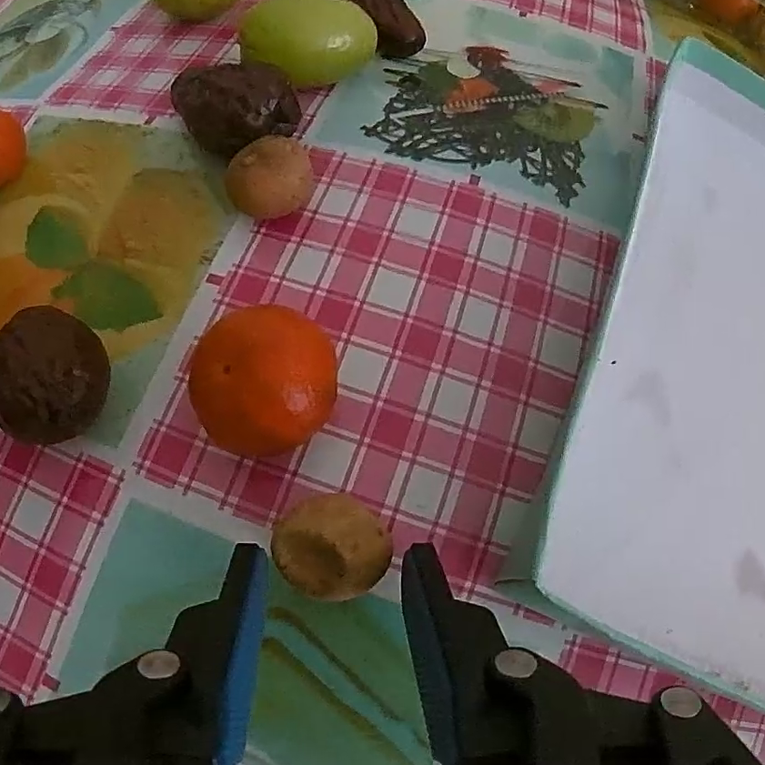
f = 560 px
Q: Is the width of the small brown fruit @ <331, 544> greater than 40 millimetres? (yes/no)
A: No.
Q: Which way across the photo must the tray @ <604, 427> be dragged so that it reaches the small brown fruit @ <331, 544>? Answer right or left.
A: Left.
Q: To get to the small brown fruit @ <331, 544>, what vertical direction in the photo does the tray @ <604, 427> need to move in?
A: Down.
